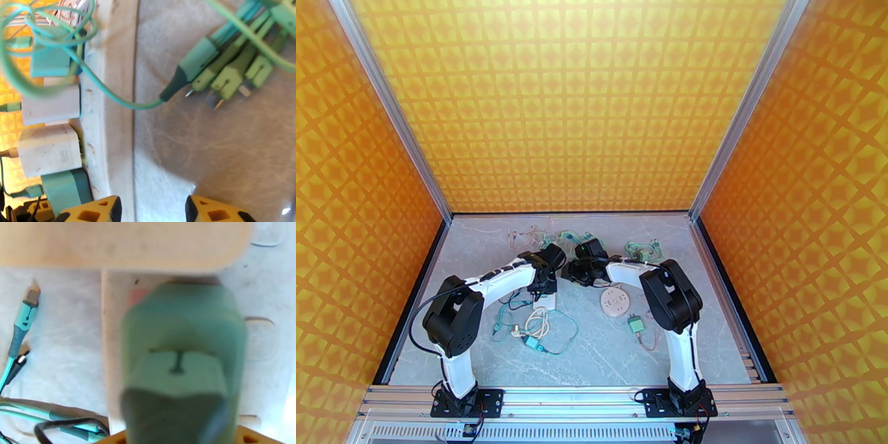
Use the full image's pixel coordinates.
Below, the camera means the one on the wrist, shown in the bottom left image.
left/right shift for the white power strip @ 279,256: right 1.3in
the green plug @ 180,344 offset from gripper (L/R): left 0.1in
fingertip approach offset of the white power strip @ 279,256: 1.3in
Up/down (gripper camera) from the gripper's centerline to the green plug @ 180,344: up
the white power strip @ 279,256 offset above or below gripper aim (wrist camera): up 2.2in
